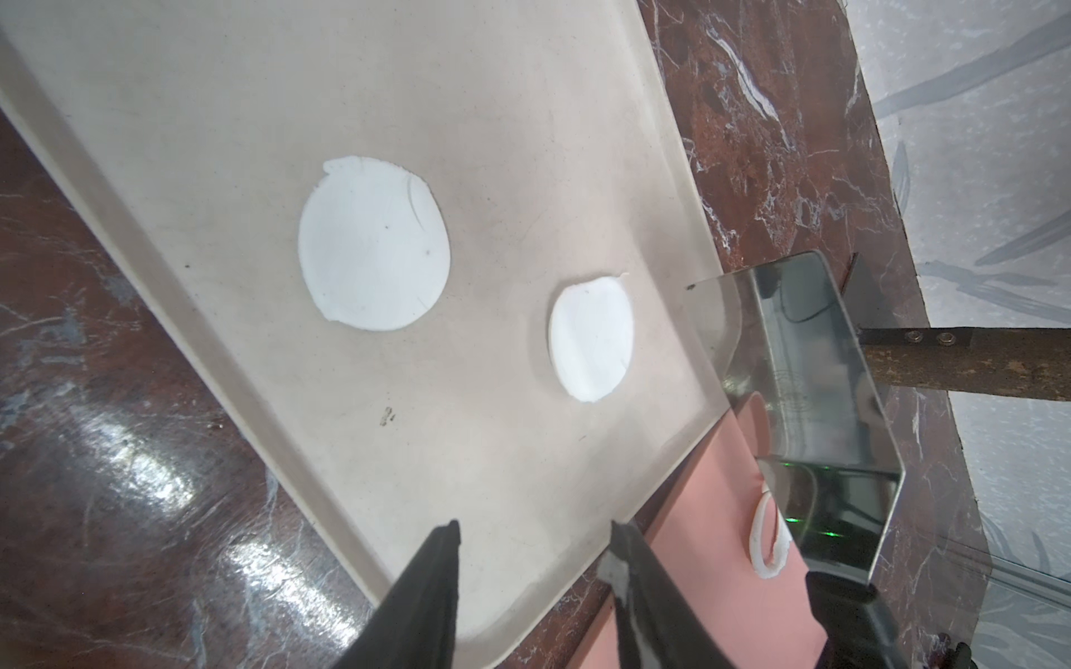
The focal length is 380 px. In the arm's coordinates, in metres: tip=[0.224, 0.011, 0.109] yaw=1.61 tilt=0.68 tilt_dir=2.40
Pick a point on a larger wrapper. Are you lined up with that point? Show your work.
Larger wrapper: pixel (375, 243)
Spot straight below the gripper: (433, 446)
Offset right in the image ≈ -0.026 m
Offset up in the image ≈ 0.086 m
Image right, in the arm's axes = (cos(yaw), sin(yaw)) = (cos(1.61), sin(1.61)) = (-0.039, 0.999)
Image up, in the arm's axes = (-sin(yaw), cos(yaw)) = (-0.999, -0.039)
Move = offset right × image right + offset up × image up = -0.026 × (-0.039, 0.999) + 0.086 × (-0.999, -0.039) = (-0.085, -0.029) m
New position = tip + move = (0.224, 0.011) + (-0.085, -0.029) = (0.139, -0.018) m
Length of the move = √((-0.085)² + (-0.029)²) = 0.090 m
Lined up (within 0.02 m)? 0.090 ≥ 0.02, so no
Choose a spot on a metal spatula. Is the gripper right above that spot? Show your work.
Metal spatula: pixel (813, 377)
Spot straight below the gripper: (433, 446)
Offset right in the image ≈ 0.146 m
Offset up in the image ≈ 0.030 m
Image right, in the arm's axes = (cos(yaw), sin(yaw)) = (cos(1.61), sin(1.61)) = (-0.039, 0.999)
Image up, in the arm's axes = (-sin(yaw), cos(yaw)) = (-0.999, -0.039)
Move = offset right × image right + offset up × image up = 0.146 × (-0.039, 0.999) + 0.030 × (-0.999, -0.039) = (-0.036, 0.145) m
New position = tip + move = (0.224, 0.011) + (-0.036, 0.145) = (0.188, 0.156) m
Length of the move = √((-0.036)² + 0.145²) = 0.149 m
Lined up (within 0.02 m)? 0.149 ≥ 0.02, so no
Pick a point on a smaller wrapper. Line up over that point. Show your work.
Smaller wrapper: pixel (592, 338)
Spot straight below the gripper: (433, 446)
Offset right in the image ≈ 0.093 m
Offset up in the image ≈ 0.046 m
Image right, in the arm's axes = (cos(yaw), sin(yaw)) = (cos(1.61), sin(1.61)) = (-0.039, 0.999)
Image up, in the arm's axes = (-sin(yaw), cos(yaw)) = (-0.999, -0.039)
Move = offset right × image right + offset up × image up = 0.093 × (-0.039, 0.999) + 0.046 × (-0.999, -0.039) = (-0.050, 0.091) m
New position = tip + move = (0.224, 0.011) + (-0.050, 0.091) = (0.174, 0.102) m
Length of the move = √((-0.050)² + 0.091²) = 0.104 m
Lined up before the move (within 0.02 m)? 0.104 ≥ 0.02, so no
